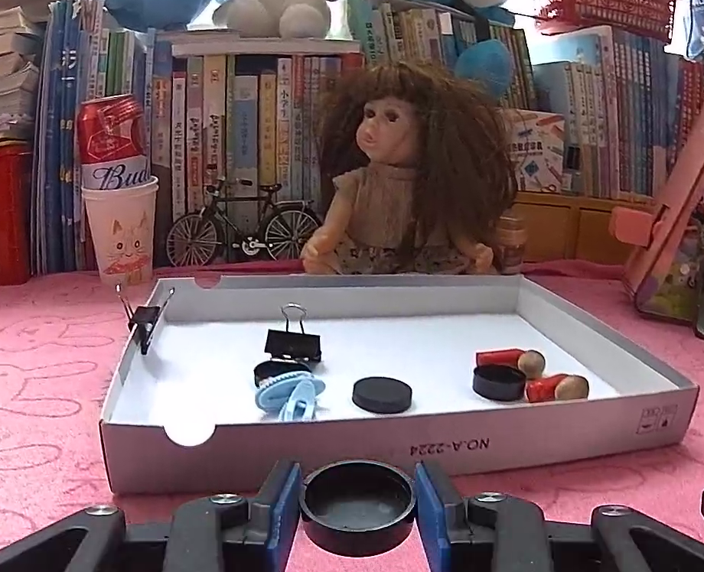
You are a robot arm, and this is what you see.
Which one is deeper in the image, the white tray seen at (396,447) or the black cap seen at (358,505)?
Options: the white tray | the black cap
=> the white tray
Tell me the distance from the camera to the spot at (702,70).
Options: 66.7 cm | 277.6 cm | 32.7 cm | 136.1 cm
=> 66.7 cm
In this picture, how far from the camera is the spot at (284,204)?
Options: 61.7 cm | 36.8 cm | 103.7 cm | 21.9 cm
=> 61.7 cm
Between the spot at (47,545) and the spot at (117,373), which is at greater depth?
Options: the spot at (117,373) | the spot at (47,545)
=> the spot at (117,373)
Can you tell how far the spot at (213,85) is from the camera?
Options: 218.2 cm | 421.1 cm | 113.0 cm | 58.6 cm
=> 58.6 cm
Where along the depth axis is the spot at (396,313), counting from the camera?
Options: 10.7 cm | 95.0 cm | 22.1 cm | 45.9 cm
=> 45.9 cm
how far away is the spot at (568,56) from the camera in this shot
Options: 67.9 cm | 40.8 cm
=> 67.9 cm
